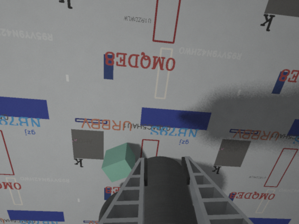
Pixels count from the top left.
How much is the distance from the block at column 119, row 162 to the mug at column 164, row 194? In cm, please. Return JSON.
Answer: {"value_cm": 5.8}
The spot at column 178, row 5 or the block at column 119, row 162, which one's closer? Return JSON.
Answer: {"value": "spot at column 178, row 5"}
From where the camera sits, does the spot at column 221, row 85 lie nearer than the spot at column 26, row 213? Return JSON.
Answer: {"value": true}
